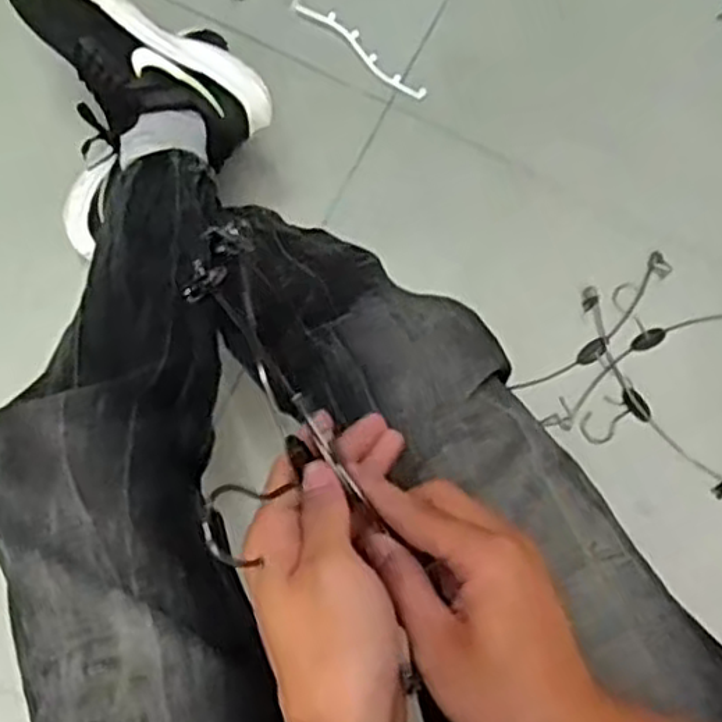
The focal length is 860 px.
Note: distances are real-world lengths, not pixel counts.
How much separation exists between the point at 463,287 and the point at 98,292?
40.8cm

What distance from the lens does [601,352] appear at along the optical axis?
38.25 inches

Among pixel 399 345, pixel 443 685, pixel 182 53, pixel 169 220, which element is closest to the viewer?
pixel 443 685

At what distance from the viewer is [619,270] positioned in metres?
1.013

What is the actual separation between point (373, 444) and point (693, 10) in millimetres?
886

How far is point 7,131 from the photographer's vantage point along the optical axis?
101.4 centimetres

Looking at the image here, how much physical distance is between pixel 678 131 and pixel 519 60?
0.211m

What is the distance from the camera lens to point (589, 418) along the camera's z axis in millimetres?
955

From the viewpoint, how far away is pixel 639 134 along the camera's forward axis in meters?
1.055

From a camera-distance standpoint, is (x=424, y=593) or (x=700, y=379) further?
(x=700, y=379)

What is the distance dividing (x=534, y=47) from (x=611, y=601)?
31.49 inches

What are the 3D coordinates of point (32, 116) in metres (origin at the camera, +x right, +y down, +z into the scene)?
(-0.385, -0.287, 1.013)

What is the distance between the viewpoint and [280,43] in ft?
3.418

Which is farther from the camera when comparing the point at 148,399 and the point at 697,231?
the point at 697,231

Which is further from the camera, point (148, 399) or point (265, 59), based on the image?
point (265, 59)

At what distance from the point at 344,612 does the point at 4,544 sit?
27.5 cm

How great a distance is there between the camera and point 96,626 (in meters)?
0.486

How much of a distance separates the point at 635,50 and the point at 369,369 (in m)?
0.717

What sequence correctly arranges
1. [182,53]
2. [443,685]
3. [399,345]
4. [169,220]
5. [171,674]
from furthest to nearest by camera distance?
[182,53]
[169,220]
[399,345]
[171,674]
[443,685]

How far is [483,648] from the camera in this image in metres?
0.364

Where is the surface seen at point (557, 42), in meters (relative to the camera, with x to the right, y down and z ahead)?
(0.243, -0.394, 1.073)

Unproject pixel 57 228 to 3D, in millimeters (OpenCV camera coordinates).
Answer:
(-343, -149, 976)

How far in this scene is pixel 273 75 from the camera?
1.035m
